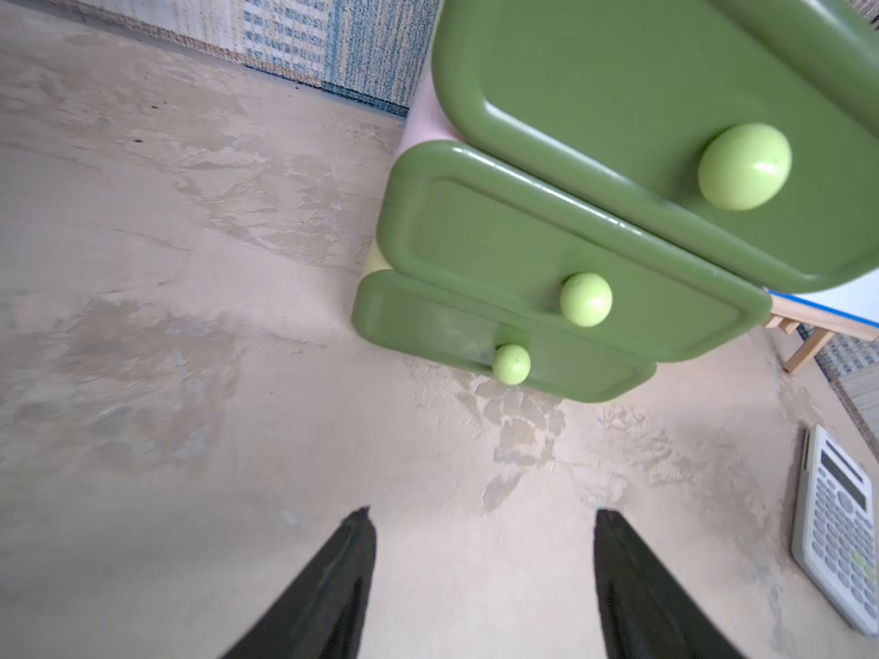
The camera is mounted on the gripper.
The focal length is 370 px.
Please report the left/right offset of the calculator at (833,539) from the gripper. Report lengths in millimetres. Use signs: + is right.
+299
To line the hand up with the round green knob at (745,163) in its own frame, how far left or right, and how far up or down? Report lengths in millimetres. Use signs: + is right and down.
+73, -78
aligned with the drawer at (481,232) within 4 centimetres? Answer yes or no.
no
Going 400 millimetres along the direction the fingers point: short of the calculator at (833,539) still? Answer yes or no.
no
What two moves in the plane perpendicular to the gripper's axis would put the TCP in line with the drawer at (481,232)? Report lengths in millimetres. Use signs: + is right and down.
-3, -52
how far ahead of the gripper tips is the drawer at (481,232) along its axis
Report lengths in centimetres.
8.0
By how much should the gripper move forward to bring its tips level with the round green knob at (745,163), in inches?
2.0
